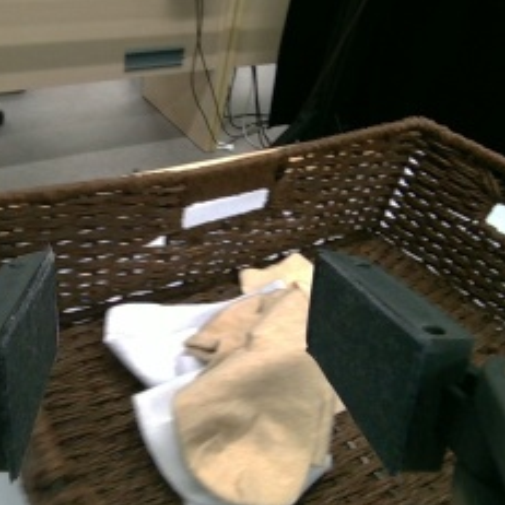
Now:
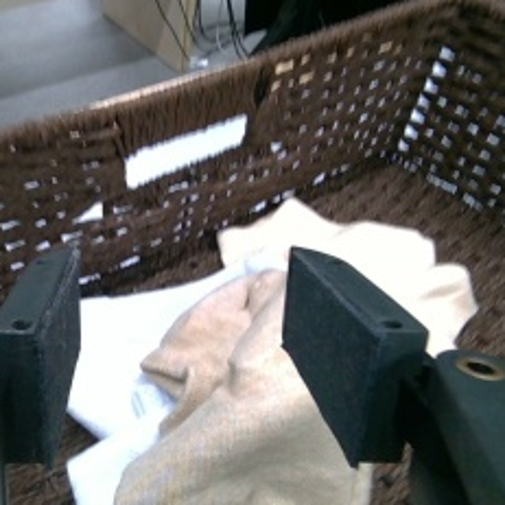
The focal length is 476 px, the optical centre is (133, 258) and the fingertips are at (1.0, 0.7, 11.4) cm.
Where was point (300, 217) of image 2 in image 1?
[303, 265]
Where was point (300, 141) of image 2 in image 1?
[304, 211]
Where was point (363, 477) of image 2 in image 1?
[328, 414]
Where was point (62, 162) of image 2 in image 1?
[145, 204]
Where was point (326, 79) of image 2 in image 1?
[325, 170]
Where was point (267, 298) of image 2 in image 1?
[274, 304]
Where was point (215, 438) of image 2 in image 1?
[235, 369]
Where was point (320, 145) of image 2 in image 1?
[319, 216]
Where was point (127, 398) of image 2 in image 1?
[174, 364]
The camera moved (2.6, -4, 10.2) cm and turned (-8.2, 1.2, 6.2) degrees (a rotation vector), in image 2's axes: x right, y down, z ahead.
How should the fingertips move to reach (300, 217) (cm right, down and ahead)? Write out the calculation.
Same point in image 1: (303, 265)
Lens distortion: small
Without the rotation = (303, 265) rotated by (8.2, -1.2, -6.2) degrees = (290, 179)
Disparity in y = 179 - 217 = -38 px
Pixels from centre = 179 - 258 = -79 px
Depth = (focal length * move down - pixels from centre * move ahead) / disparity = (476 * (-4) - (-79) * 10.2) / (-38) = (-1904 - (-805.8)) / (-38) = -1098.2 / (-38) = 28.9 cm
Right of the camera = (x - centre x) * depth / focal length = (300 - 133) * 28.9 / 476 = 10.1 cm
Down from the camera = (y - centre y) * depth / focal length = (217 - 258) * 28.9 / 476 = -2.5 cm
From the fingertips = (right, down, depth) - fingertips = (10.1, -2.5, 28.9) - (1.0, 0.7, 11.4) = (9.1, -3.2, 17.5) cm
Is that point where the fingertips would close? no
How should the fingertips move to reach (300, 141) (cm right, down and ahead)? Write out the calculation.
Same point in image 1: (304, 211)
Lens distortion: small
Without the rotation = (304, 211) rotated by (8.2, -1.2, -6.2) degrees = (287, 123)
Disparity in y = 123 - 141 = -18 px
Pixels from centre = 123 - 258 = -135 px
Depth = (focal length * move down - pixels from centre * move ahead) / disparity = (476 * (-4) - (-135) * 10.2) / (-18) = (-1904 - (-1377)) / (-18) = -527 / (-18) = 29.3 cm
Right of the camera = (x - centre x) * depth / focal length = (300 - 133) * 29.3 / 476 = 10.3 cm
Down from the camera = (y - centre y) * depth / focal length = (141 - 258) * 29.3 / 476 = -7.2 cm
From the fingertips = (right, down, depth) - fingertips = (10.3, -7.2, 29.3) - (1.0, 0.7, 11.4) = (9.3, -7.9, 17.9) cm
Is that point where the fingertips would close? no
